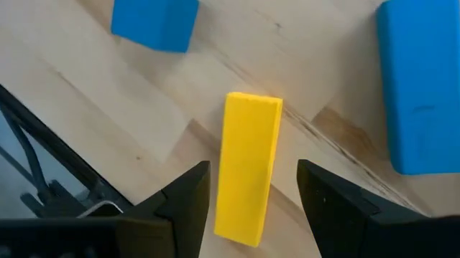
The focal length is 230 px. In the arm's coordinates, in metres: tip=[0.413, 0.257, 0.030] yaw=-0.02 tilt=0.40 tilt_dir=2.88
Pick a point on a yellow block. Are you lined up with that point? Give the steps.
Yellow block: pixel (253, 111)
Going straight down, the gripper lands at: (264, 159)
Gap right in the picture ≈ -0.006 m
Gap up in the picture ≈ 0.025 m
Picture right, in the arm's axes = (cos(yaw), sin(yaw)) = (cos(-0.02), sin(-0.02)) = (1.000, -0.020)
Picture up, in the arm's axes = (-sin(yaw), cos(yaw)) = (0.020, 1.000)
Move = gap right × picture right + gap up × picture up = -0.006 × (1.000, -0.020) + 0.025 × (0.020, 1.000) = (-0.005, 0.025) m
Goal = tip + move = (0.413, 0.257) + (-0.005, 0.025) = (0.408, 0.282) m
Length of the move = √((-0.005)² + 0.025²) = 0.025 m
Lined up (within 0.02 m)? 0.025 ≥ 0.02, so no
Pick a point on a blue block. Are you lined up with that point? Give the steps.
Blue block: pixel (154, 22)
Going straight down, the gripper lands at: (264, 159)
Gap right in the picture ≈ -0.056 m
Gap up in the picture ≈ 0.069 m
Picture right, in the arm's axes = (cos(yaw), sin(yaw)) = (cos(-0.02), sin(-0.02)) = (1.000, -0.020)
Picture up, in the arm's axes = (-sin(yaw), cos(yaw)) = (0.020, 1.000)
Move = gap right × picture right + gap up × picture up = -0.056 × (1.000, -0.020) + 0.069 × (0.020, 1.000) = (-0.055, 0.070) m
Goal = tip + move = (0.413, 0.257) + (-0.055, 0.070) = (0.358, 0.327) m
Length of the move = √((-0.055)² + 0.070²) = 0.089 m
Lined up (within 0.02 m)? 0.089 ≥ 0.02, so no
